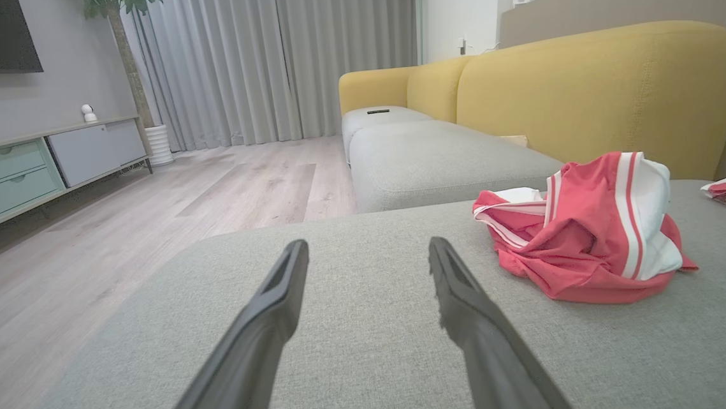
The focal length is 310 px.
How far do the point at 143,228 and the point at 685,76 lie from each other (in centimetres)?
208.3

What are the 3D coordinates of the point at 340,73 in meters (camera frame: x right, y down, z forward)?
(-0.259, -1.527, 3.689)

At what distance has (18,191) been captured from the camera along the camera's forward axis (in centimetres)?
154.9

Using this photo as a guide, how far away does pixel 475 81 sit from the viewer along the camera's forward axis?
1.49m

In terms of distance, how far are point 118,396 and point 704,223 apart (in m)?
0.69

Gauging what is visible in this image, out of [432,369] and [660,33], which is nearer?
[432,369]

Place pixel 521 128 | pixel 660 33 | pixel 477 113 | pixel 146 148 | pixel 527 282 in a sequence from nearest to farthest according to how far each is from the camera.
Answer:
pixel 527 282 < pixel 660 33 < pixel 521 128 < pixel 477 113 < pixel 146 148

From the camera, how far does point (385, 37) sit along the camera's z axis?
3.61m

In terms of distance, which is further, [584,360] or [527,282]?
[527,282]

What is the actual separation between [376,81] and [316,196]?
5.118 feet

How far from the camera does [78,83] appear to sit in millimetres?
2459

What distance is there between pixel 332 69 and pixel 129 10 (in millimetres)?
1935

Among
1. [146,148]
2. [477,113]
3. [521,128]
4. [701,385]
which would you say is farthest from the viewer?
[146,148]

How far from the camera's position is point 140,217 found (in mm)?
1735

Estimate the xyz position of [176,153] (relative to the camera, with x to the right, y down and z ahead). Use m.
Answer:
(-2.225, -0.608, 3.722)

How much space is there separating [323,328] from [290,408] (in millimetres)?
76

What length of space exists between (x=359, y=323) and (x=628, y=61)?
853mm

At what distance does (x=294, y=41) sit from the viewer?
3.53 metres

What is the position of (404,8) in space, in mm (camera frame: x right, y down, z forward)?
(461, -2179, 3523)

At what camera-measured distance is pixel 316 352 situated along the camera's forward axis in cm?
26.3

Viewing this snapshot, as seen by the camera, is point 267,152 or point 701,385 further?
point 267,152

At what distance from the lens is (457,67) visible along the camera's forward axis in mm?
1752

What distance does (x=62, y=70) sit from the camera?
7.603 feet
